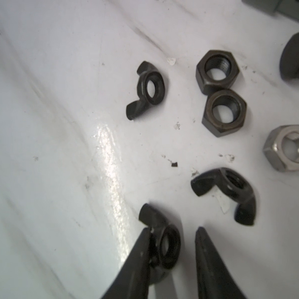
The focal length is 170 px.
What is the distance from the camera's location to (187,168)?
105 mm

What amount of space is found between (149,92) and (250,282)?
0.123 m

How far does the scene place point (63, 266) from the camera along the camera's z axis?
0.115 metres

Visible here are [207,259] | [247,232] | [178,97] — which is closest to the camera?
[207,259]

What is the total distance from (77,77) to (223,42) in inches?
4.34

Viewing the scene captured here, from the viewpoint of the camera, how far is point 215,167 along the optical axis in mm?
101

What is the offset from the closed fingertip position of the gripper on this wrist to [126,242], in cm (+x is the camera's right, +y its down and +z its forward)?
(-2.5, 0.7, 1.1)

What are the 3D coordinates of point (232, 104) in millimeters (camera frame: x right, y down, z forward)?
(50, -26, 94)

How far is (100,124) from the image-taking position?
0.123 meters

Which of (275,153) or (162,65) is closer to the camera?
(275,153)

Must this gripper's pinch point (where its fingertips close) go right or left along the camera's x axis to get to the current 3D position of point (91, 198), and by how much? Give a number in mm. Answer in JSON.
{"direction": "left", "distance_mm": 49}

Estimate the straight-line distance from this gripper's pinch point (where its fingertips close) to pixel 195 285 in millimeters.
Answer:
30

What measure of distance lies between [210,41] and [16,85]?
0.152 metres

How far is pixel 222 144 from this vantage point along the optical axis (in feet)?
0.332

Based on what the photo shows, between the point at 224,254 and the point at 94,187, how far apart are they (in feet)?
0.289

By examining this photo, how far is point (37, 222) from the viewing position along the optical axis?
0.123 metres

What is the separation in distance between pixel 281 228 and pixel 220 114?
0.072 metres

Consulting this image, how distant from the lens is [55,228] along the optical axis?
0.119 metres

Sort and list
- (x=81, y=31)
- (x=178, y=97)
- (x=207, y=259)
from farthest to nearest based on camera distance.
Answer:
(x=81, y=31), (x=178, y=97), (x=207, y=259)

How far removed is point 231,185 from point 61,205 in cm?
10.7

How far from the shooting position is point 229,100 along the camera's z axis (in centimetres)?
9.4

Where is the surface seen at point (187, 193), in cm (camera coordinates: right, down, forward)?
(2.4, 2.5, 10.3)

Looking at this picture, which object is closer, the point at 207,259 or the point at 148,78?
the point at 207,259

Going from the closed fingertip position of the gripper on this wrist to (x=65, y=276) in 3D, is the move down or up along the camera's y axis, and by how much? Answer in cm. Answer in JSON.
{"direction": "down", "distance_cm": 2.6}

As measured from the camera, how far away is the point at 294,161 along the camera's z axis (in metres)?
0.081

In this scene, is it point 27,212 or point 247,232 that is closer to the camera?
point 247,232

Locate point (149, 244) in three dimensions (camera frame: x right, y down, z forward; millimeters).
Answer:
(0, 43, 85)
